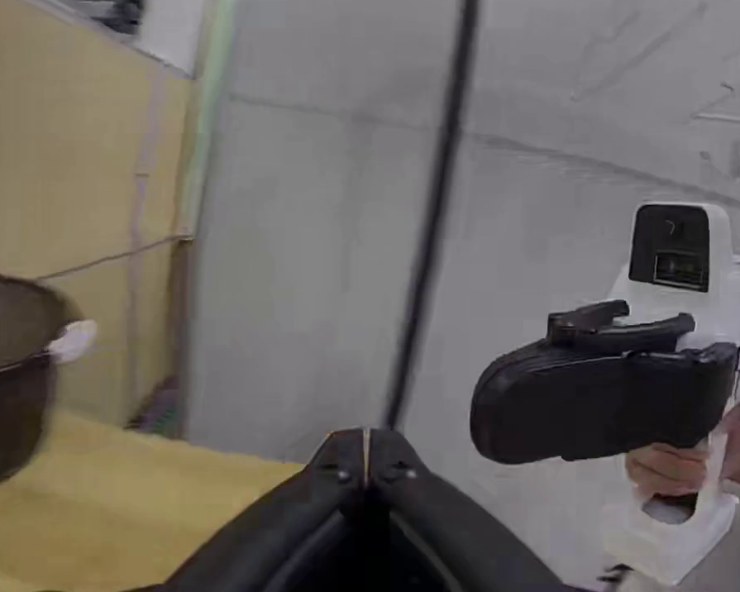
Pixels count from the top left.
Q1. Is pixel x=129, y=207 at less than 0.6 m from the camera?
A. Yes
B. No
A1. B

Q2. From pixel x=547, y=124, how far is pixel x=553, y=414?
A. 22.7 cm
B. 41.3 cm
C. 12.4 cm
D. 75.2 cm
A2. D

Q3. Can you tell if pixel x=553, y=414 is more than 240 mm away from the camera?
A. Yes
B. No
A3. B

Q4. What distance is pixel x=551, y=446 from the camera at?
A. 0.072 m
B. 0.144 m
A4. B

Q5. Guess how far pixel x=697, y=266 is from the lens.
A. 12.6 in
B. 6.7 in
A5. B

